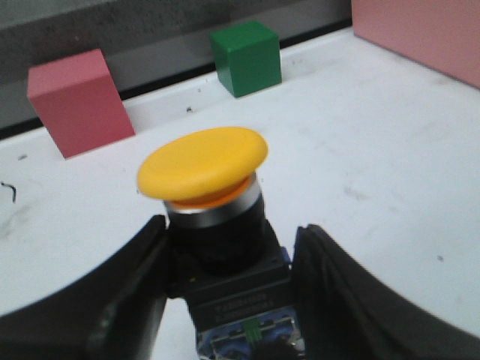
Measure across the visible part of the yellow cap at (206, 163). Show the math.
Physical size ≈ 3.6 cm
Endpoints: (138, 171), (264, 157)
Size in the image = √((264 − 138)² + (171 − 157)²) = 127 px
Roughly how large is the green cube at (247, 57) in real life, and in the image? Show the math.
Physical size ≈ 6.5 cm
Endpoints: (238, 24), (257, 90)
Size in the image = √((257 − 238)² + (90 − 24)²) = 69 px
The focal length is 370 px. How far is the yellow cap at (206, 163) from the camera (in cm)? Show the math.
Depth = focal length × physical size / size in the image = 370 × 3.6 / 127 = 10.5 cm
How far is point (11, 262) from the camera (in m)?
0.225
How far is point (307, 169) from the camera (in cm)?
24.9
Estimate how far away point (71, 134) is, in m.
0.293
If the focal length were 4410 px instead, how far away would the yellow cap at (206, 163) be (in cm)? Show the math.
Depth = focal length × physical size / size in the image = 4410 × 3.6 / 127 = 125.0 cm
